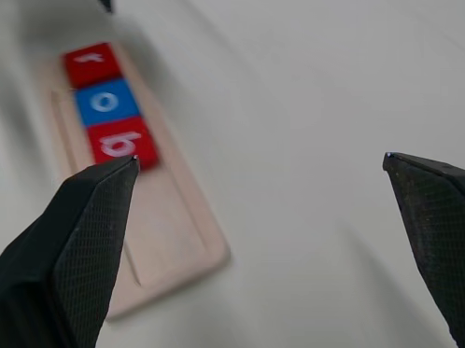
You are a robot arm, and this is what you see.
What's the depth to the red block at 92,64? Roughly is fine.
0.23m
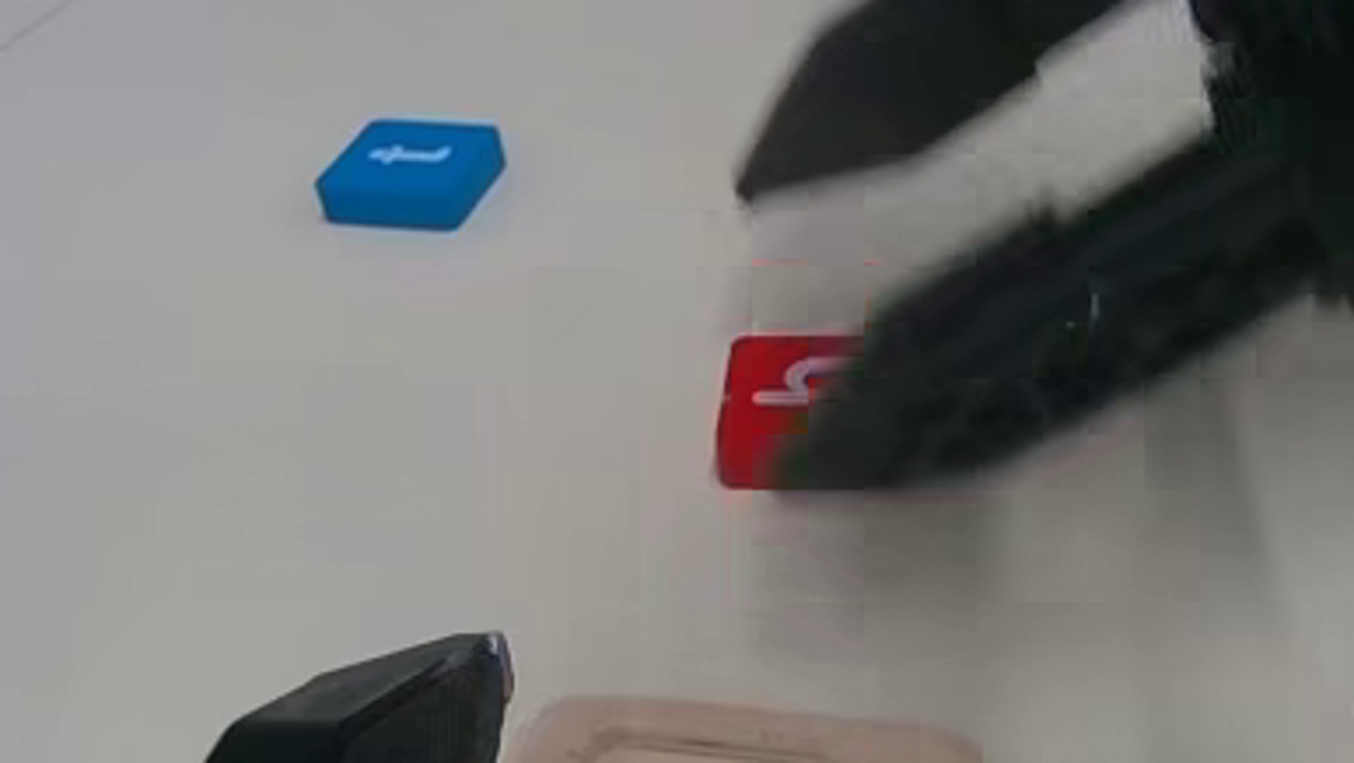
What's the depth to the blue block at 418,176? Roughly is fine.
0.29m
